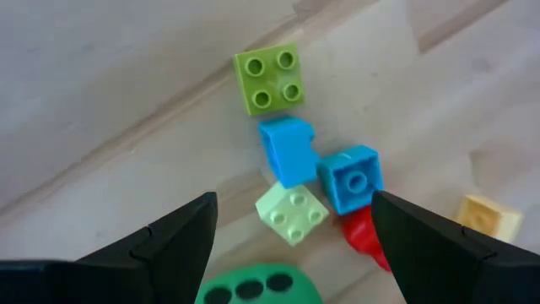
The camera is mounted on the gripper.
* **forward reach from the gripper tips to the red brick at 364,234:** 5.1 centimeters
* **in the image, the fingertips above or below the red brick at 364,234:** Above
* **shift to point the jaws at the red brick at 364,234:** Right by 4.9 centimeters and down by 5.3 centimeters
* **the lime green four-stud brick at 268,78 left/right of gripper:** Left
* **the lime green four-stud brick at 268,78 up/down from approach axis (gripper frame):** Up by 4.4 centimeters
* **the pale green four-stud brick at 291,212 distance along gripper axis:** 4.6 centimeters
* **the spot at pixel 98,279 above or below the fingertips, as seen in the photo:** Below
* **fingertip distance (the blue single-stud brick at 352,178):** 7.3 centimeters
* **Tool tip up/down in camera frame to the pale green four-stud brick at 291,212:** Down
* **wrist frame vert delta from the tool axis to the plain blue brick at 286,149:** Up by 1.0 centimeters
